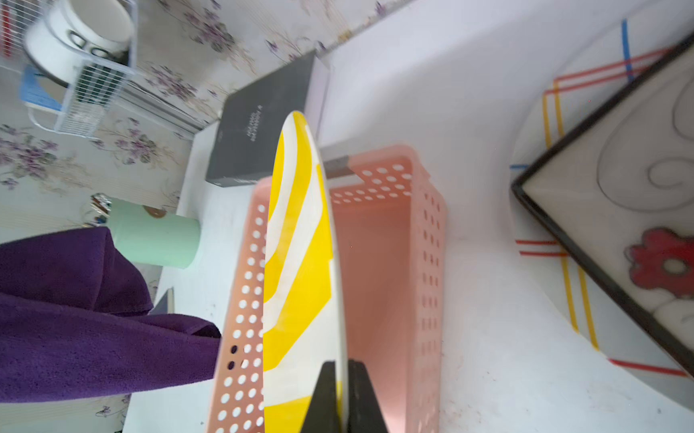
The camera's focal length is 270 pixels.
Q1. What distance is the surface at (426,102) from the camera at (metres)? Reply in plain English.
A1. The surface at (426,102) sits 0.304 m from the camera.

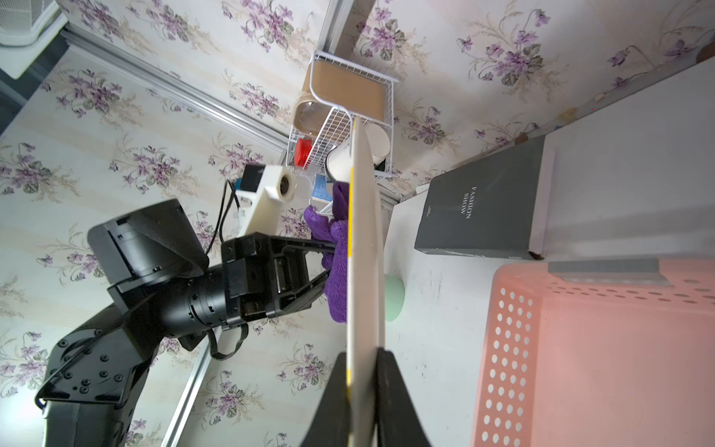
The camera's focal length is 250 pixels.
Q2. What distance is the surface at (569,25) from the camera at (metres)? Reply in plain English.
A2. The surface at (569,25) sits 0.331 m from the camera.

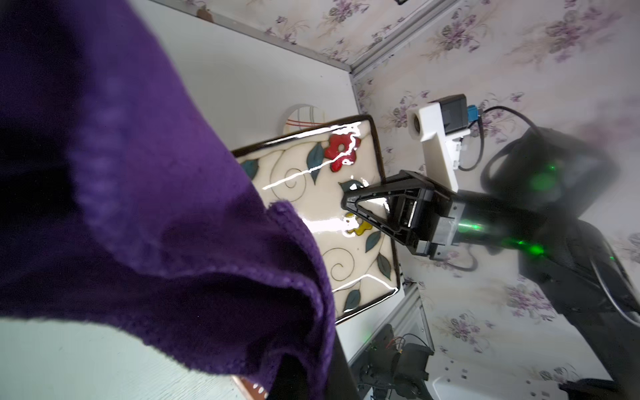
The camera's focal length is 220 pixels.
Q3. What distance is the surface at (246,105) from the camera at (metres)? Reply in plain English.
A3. The surface at (246,105) sits 0.447 m from the camera.

